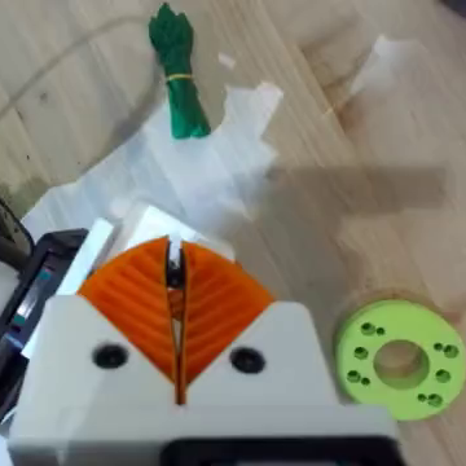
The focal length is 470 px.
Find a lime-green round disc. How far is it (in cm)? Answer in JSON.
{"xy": [416, 395], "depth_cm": 34.5}
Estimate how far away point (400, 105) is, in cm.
34.9
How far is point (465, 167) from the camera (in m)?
0.343
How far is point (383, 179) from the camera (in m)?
0.356
